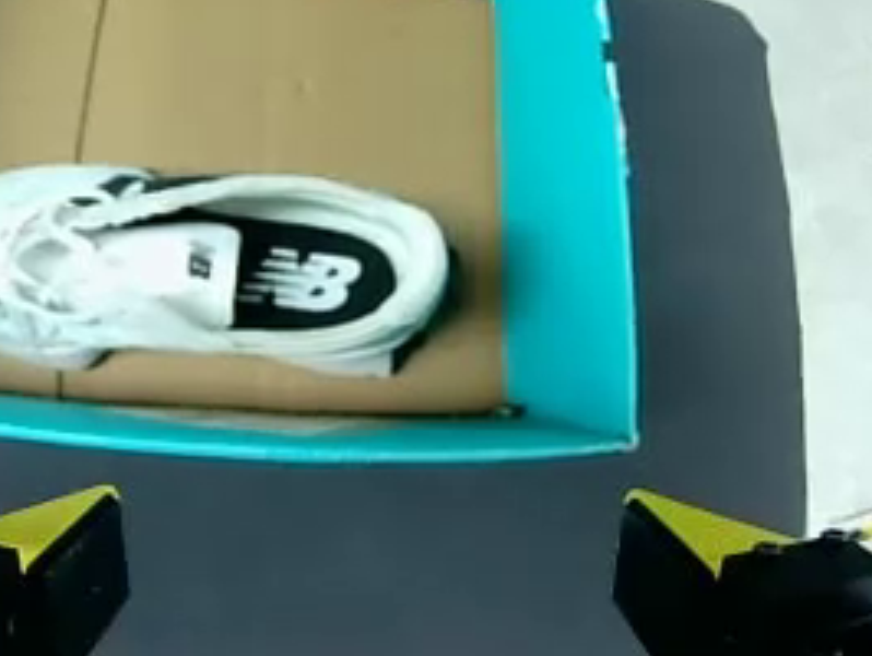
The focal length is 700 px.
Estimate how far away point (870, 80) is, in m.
1.43
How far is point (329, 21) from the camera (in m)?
0.41
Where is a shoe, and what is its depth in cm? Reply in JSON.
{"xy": [67, 264], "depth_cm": 29.4}
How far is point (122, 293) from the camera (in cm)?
29.3
